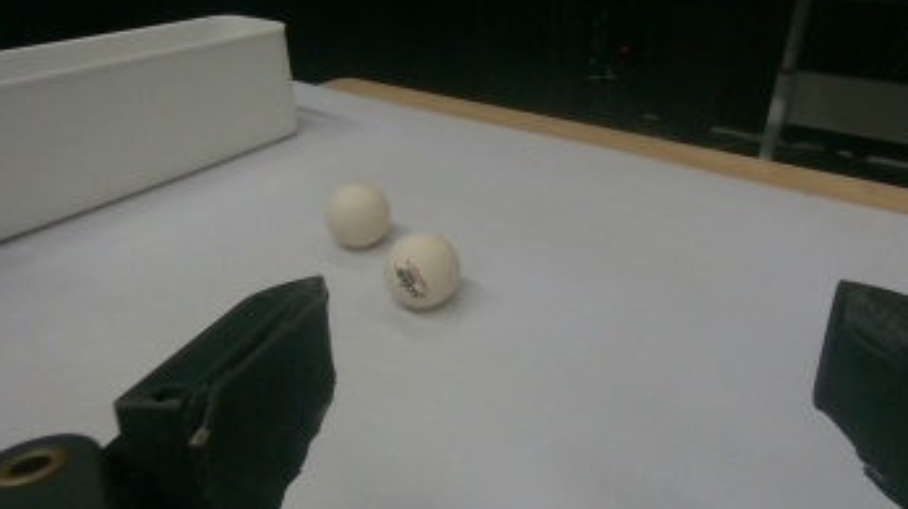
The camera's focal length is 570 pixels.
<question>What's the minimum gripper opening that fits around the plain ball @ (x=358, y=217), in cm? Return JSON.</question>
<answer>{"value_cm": 3.8}</answer>
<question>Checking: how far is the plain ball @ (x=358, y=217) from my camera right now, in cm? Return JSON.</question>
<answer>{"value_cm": 33.8}</answer>
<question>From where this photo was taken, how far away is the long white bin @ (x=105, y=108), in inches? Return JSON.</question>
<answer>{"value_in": 15.1}</answer>
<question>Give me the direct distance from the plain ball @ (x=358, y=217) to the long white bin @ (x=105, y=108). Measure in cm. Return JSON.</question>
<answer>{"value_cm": 20.8}</answer>
